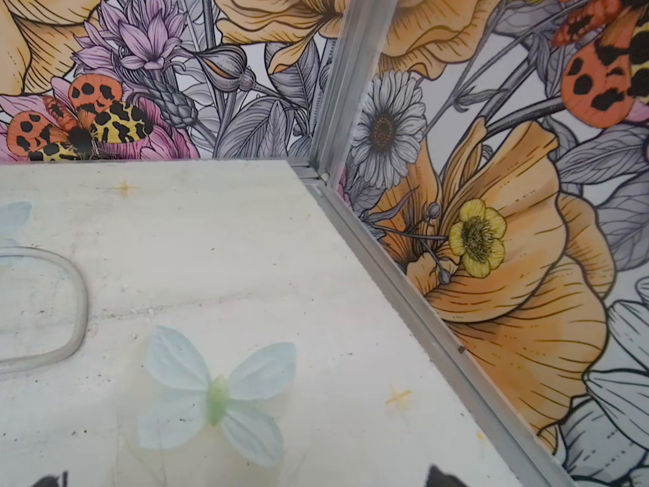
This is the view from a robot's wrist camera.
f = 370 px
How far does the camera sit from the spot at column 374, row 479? 8.8 inches.
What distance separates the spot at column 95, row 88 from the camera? 15.0 inches.
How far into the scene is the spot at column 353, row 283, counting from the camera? 14.0 inches.
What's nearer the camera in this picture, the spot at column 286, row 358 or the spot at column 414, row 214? The spot at column 286, row 358.
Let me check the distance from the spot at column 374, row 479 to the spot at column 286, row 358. 3.5 inches.
